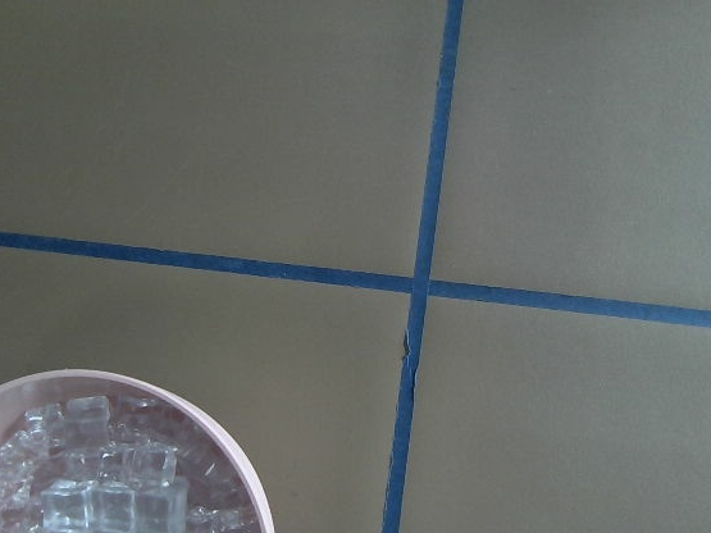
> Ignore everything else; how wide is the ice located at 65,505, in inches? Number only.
1.0
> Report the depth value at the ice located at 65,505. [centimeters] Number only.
32.4
